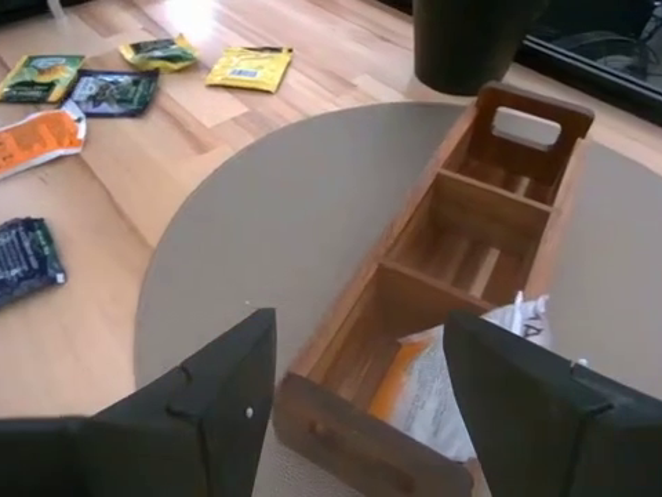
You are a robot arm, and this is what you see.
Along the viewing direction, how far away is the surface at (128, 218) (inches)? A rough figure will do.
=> 12 inches
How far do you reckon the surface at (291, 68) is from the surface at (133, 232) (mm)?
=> 233 millimeters
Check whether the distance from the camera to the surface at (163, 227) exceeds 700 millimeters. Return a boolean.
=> false
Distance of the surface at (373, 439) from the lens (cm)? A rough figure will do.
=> 15 centimeters
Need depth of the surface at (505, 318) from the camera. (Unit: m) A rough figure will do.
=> 0.17 meters
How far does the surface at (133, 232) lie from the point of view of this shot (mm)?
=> 285 millimeters
